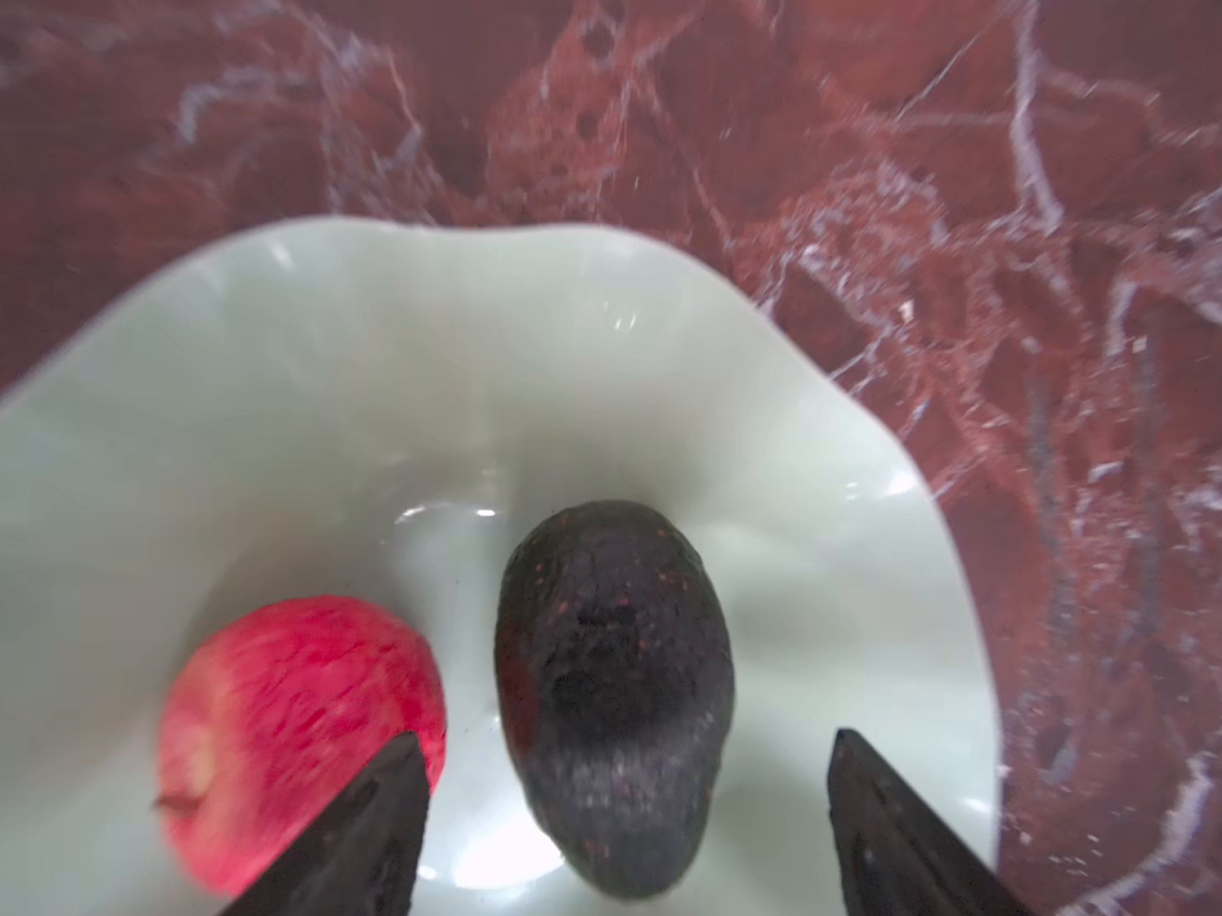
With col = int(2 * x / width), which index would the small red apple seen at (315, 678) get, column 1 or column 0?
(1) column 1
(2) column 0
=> (2) column 0
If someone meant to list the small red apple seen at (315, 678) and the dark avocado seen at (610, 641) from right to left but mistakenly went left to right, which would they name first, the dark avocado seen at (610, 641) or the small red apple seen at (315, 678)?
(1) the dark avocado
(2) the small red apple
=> (2) the small red apple
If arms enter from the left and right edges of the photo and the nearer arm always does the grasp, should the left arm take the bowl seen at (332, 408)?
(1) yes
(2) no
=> (1) yes
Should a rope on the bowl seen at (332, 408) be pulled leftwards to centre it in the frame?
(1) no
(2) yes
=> (1) no
